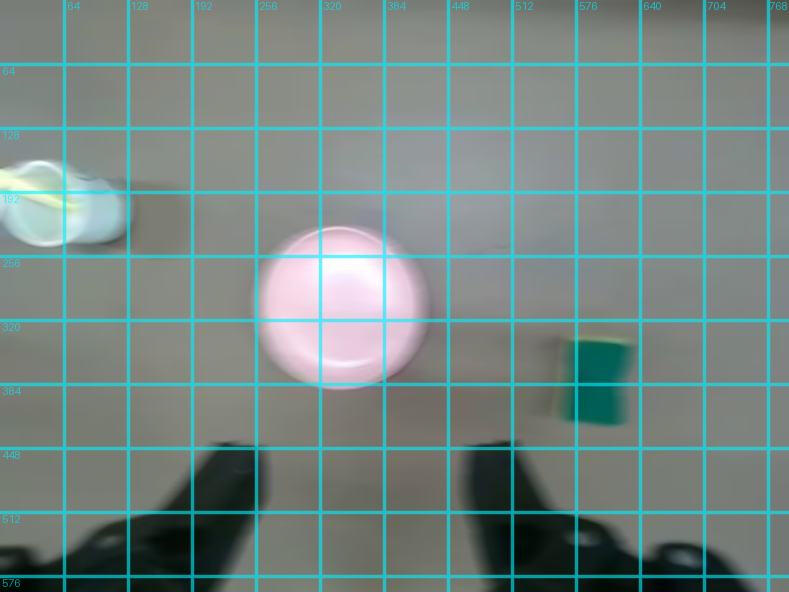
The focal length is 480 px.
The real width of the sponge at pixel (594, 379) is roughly 6.7 cm.
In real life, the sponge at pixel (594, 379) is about 10.4 cm long.
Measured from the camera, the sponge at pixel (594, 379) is 55.5 cm away.
